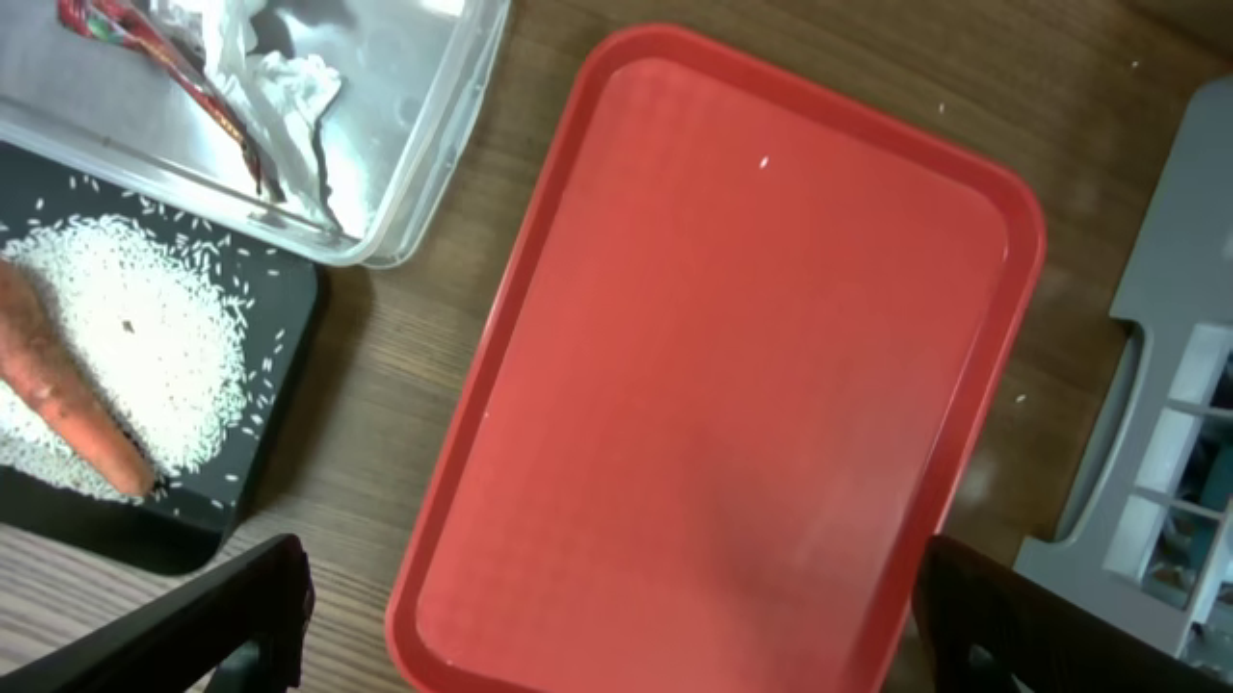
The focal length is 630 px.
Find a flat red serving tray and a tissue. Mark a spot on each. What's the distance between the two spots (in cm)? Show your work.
Flat red serving tray: pixel (773, 347), depth ≈ 37.8 cm
Tissue: pixel (289, 87), depth ≈ 33.0 cm
Difference across the image ≈ 30.2 cm
Depth difference = 37.8 - 33.0 = 4.8 cm
Distance = √(difference across the image² + depth difference²) = √(30.2² + 4.8²) = 30.6 cm
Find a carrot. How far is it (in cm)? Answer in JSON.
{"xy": [70, 393], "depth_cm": 32.1}
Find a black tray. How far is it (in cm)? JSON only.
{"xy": [270, 416], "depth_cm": 34.4}
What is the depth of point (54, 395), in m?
0.318
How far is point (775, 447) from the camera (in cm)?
38.2
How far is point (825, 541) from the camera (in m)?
0.389
